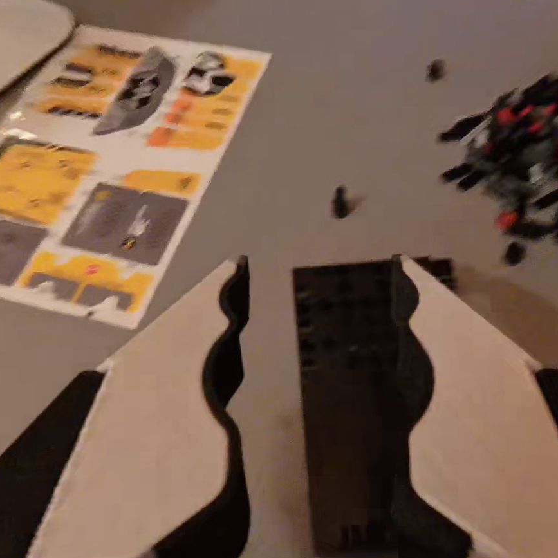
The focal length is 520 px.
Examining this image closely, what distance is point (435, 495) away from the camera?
0.068 metres

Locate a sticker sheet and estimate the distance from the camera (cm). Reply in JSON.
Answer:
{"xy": [82, 177], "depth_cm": 28.1}

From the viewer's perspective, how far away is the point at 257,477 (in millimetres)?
188

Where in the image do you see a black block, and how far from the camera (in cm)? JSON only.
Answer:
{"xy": [345, 398], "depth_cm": 17.6}

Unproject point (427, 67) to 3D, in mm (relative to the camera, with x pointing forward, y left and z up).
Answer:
(307, -90, 123)

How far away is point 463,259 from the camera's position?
23.1cm

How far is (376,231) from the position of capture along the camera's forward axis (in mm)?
245

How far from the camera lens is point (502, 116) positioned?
267 millimetres

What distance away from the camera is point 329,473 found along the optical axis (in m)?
0.163

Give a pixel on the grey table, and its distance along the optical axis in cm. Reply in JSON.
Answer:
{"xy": [376, 44], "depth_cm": 32.3}

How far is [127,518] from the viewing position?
6.8 cm

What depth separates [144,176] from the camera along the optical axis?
278 mm

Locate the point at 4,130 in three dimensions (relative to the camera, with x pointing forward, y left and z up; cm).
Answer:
(30.6, 14.8, 8.0)
